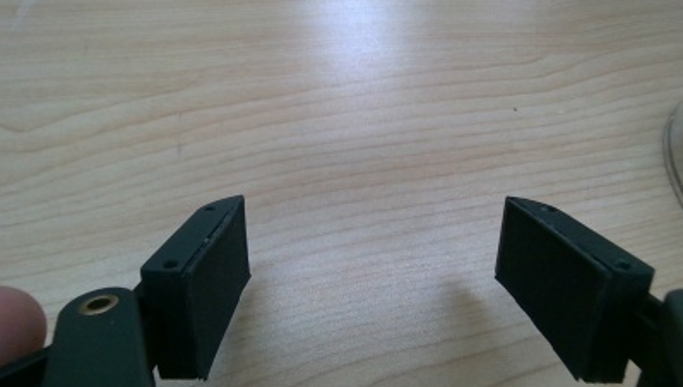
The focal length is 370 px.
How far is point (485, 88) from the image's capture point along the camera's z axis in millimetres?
162

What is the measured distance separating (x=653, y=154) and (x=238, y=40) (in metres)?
0.18

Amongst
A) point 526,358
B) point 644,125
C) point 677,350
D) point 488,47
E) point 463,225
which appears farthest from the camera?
point 488,47

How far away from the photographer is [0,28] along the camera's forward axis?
172mm

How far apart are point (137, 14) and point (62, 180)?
0.321 feet

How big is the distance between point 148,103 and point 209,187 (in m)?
0.05

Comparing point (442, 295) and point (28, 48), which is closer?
point (442, 295)

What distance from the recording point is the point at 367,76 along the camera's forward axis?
6.41 inches

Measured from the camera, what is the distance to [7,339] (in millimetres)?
60

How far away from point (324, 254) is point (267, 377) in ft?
0.13

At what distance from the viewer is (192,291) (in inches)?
2.47

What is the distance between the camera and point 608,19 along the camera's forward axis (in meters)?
0.19

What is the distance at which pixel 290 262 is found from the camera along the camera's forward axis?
116 millimetres

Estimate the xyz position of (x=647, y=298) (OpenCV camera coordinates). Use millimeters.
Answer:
(52, 18, 62)

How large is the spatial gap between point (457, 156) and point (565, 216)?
0.209 feet

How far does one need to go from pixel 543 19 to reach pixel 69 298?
0.24m

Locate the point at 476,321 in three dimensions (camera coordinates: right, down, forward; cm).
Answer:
(4.0, 3.7, 10.8)

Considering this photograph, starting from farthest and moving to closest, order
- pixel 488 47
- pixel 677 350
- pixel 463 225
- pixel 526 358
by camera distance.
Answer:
pixel 488 47 > pixel 463 225 > pixel 526 358 > pixel 677 350

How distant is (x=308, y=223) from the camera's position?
0.12 m

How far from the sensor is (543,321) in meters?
0.08

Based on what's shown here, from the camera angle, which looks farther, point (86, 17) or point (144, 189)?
point (86, 17)

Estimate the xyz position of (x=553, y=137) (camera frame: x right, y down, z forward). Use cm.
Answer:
(8.5, -2.2, 14.8)

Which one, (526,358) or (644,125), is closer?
(526,358)
